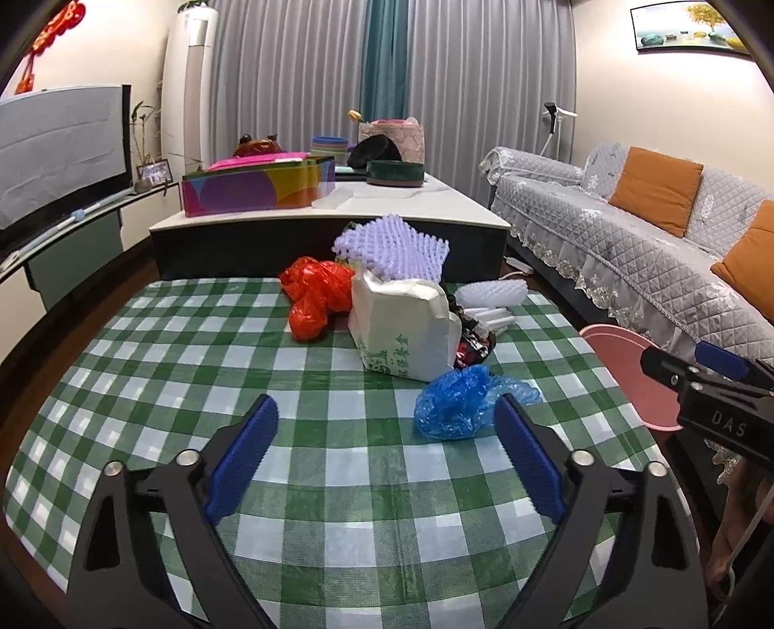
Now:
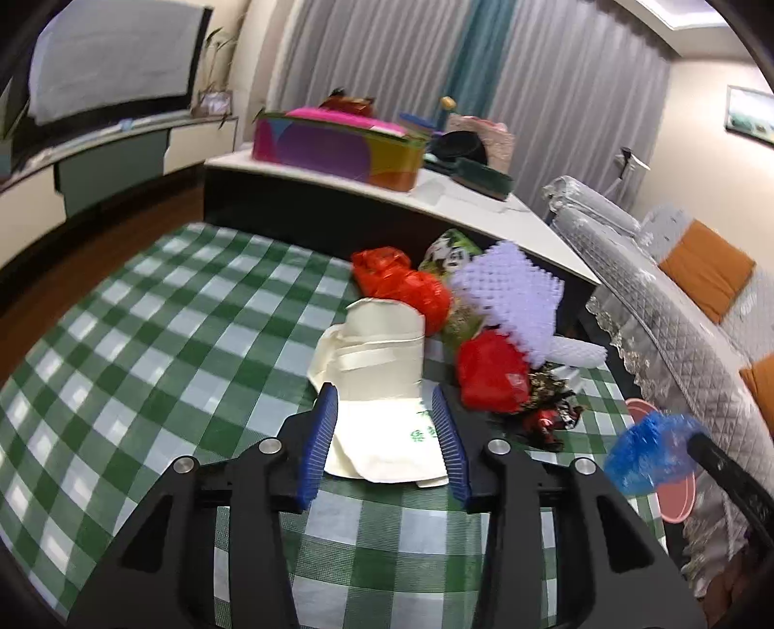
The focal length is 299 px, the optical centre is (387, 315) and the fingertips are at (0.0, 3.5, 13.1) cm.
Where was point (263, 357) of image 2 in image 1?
[213, 362]
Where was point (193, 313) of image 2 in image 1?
[160, 346]
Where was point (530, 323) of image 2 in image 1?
[414, 279]
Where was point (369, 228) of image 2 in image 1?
[291, 243]
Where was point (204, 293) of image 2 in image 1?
[167, 330]
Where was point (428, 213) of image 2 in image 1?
[330, 216]
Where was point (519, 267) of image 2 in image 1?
[399, 235]
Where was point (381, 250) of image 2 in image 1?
[299, 259]
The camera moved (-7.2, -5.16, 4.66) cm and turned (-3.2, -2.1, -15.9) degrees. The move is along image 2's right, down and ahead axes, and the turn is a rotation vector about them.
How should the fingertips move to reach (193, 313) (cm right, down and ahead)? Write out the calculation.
In image 1: (160, 346)
Lens distortion: too large to triangulate
Depth by eye ≈ 24.2 cm
Right of the camera ≈ -18.5 cm
Down from the camera ≈ -0.2 cm
Offset = (right, down, depth) - fingertips = (-18.5, -0.2, 24.2) - (0.0, 3.5, 13.1) = (-18.5, -3.7, 11.1) cm
Would closing now pinch that exact spot? no
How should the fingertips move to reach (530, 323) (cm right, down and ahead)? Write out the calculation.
In image 1: (414, 279)
Lens distortion: too large to triangulate
Depth by eye ≈ 21.2 cm
Right of the camera ≈ 11.1 cm
Down from the camera ≈ 0.6 cm
Offset = (right, down, depth) - fingertips = (11.1, 0.6, 21.2) - (0.0, 3.5, 13.1) = (11.1, -2.9, 8.1) cm
Would closing now pinch that exact spot? no
